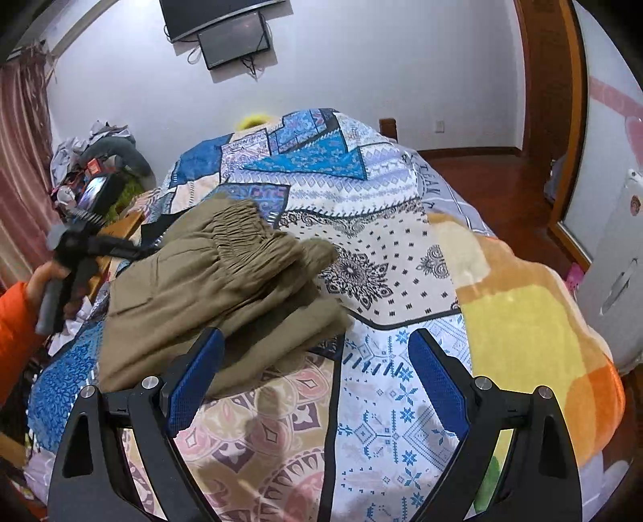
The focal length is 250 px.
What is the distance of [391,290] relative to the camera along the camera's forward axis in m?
0.271

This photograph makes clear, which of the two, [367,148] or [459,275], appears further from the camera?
[367,148]

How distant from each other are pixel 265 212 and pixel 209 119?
4.645ft

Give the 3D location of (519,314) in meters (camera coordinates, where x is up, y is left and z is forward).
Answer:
(-0.045, -0.193, 0.172)

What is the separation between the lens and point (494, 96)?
1203mm

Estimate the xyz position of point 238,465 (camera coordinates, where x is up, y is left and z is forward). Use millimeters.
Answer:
(-111, 42, 102)

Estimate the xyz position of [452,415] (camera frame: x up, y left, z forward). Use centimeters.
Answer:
(-4.9, -4.6, 6.2)

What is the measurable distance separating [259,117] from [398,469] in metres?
1.725

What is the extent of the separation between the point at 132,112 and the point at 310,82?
1.293m

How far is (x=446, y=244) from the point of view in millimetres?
266

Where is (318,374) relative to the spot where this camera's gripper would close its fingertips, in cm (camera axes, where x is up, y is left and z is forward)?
(-4.1, -0.2, 3.8)

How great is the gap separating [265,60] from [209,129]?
1.947 ft

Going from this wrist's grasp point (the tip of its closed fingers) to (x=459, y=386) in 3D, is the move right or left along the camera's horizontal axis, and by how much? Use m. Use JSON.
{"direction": "right", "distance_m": 0.047}

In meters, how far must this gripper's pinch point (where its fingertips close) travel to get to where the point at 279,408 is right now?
0.058

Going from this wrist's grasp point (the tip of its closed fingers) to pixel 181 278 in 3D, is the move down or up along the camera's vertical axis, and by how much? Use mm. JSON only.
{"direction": "up", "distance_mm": 29}

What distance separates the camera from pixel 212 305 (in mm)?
139

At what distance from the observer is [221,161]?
739 mm

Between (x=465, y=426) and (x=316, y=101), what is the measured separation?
1.690m

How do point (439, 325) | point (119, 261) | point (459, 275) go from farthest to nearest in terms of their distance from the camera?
point (119, 261)
point (459, 275)
point (439, 325)

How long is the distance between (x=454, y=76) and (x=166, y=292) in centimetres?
202.7

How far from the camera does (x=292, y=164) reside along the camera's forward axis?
48.3cm

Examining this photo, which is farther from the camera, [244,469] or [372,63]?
[372,63]

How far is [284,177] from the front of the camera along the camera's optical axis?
45.3cm

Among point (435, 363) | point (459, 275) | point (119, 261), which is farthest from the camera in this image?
point (119, 261)

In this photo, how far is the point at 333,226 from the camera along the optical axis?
38.1 cm

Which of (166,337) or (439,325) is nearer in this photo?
(166,337)

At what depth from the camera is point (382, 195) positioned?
40.0cm
